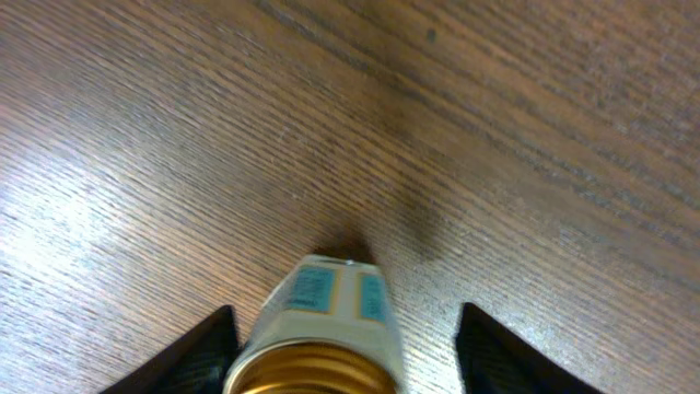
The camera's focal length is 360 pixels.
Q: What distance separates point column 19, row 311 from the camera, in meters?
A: 0.128
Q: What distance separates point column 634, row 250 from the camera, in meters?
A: 0.110
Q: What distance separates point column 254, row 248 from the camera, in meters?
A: 0.116
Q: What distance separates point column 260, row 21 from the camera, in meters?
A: 0.098
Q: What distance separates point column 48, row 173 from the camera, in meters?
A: 0.114
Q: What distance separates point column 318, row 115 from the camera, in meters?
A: 0.104
